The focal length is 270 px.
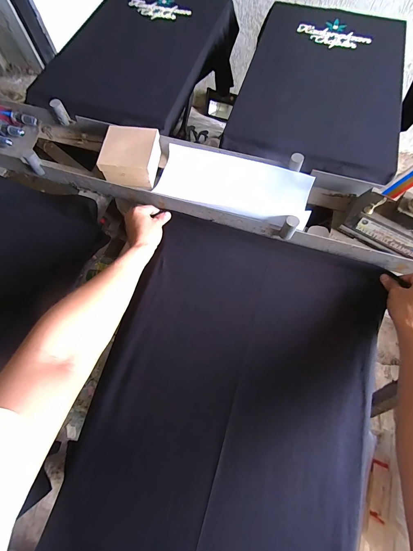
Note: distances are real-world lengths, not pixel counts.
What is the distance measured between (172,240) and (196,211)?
76 millimetres

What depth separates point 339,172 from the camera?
2.049 ft

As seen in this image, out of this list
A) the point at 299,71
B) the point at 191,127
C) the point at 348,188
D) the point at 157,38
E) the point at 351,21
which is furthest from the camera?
the point at 191,127

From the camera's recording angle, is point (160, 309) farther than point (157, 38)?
No

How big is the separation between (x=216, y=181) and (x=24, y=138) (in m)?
0.514

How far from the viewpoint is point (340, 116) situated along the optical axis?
2.192ft

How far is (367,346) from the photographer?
449 millimetres

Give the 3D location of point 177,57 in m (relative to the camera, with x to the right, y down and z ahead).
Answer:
(-0.101, -0.767, 0.937)

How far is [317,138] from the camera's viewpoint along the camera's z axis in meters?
0.654

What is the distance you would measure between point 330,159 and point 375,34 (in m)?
0.535

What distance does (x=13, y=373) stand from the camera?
0.276 meters

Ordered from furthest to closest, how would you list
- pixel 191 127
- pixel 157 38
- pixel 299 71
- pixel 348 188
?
pixel 191 127 → pixel 157 38 → pixel 299 71 → pixel 348 188

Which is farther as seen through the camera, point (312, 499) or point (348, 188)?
point (348, 188)

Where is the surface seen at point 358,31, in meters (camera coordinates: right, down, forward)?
(0.465, -0.745, 0.813)

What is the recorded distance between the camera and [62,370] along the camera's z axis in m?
0.305

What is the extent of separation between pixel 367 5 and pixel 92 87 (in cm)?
143.1

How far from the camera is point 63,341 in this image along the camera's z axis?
323 mm

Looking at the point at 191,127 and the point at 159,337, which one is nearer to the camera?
the point at 159,337

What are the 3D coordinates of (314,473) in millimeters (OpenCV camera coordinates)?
(157, 287, 387)

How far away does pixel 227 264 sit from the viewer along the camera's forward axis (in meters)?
0.520

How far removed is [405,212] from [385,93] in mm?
434

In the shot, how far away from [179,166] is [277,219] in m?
0.271

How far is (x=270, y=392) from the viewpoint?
1.419ft
